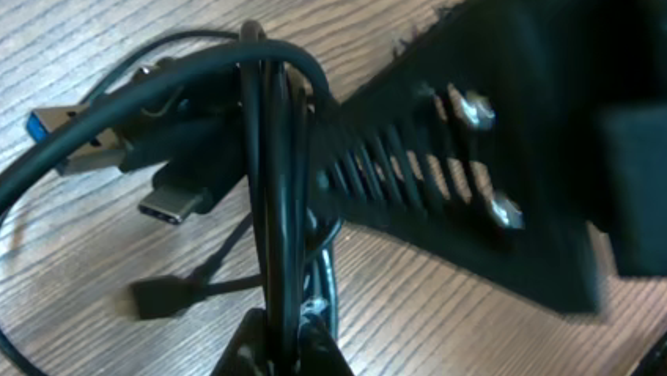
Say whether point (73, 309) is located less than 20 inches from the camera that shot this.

yes

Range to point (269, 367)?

3.1 inches

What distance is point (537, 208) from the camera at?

3.8 inches

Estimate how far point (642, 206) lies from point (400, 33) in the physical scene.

11.0 inches

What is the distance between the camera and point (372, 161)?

5.0 inches

